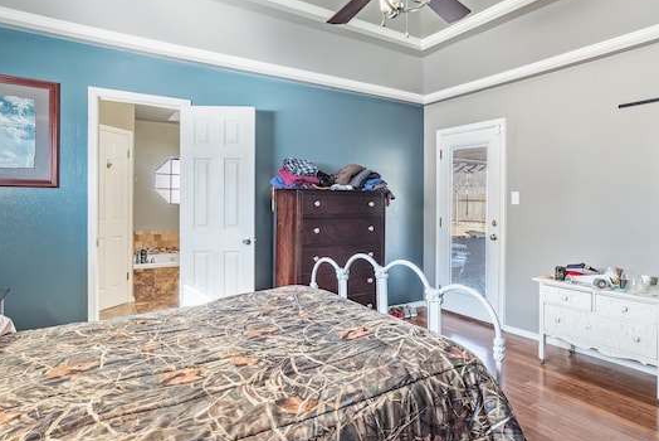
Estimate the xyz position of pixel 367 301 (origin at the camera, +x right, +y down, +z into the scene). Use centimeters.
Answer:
(37, 75, 370)

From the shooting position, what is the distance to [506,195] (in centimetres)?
383

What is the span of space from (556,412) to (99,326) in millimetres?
2490

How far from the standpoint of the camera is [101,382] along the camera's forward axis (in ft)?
3.78

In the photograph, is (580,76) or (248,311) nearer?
(248,311)

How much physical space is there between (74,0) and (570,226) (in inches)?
164

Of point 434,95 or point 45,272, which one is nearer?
point 45,272

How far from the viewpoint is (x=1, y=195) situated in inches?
117

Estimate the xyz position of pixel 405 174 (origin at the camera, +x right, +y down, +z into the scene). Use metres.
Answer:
(0.93, -0.56, 4.73)

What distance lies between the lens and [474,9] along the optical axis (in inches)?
126

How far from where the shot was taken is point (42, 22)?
284cm

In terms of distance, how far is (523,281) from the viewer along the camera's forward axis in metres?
3.72

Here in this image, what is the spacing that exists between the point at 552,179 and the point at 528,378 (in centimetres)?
174

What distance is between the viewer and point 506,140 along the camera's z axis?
3810 mm

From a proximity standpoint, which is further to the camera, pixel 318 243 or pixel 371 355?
pixel 318 243

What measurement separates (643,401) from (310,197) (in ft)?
8.99

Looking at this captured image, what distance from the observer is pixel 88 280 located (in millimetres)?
3257

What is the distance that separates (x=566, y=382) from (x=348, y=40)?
11.0ft

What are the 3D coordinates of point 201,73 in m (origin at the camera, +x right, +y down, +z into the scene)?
(-1.11, -1.29, 3.57)

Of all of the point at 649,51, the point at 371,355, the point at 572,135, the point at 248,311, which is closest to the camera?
the point at 371,355

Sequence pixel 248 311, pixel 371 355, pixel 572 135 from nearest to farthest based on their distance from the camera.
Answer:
pixel 371 355
pixel 248 311
pixel 572 135

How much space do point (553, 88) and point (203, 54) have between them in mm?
3072

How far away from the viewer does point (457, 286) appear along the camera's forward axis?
5.91ft
